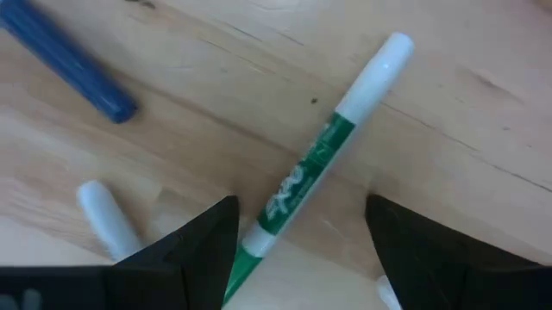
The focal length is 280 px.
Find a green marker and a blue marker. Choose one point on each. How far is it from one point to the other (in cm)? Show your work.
Green marker: pixel (315, 181), depth: about 9.8 cm
Blue marker: pixel (69, 62), depth: about 9.1 cm
Offset in the image plane: about 9.0 cm
Depth offset = 9.8 - 9.1 = 0.7 cm
Distance = sqrt(offset in the image plane^2 + depth offset^2) = sqrt(9.0^2 + 0.7^2) = 9.0 cm
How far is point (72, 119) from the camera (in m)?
0.102
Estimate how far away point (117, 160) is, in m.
0.106
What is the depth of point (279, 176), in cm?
10.4
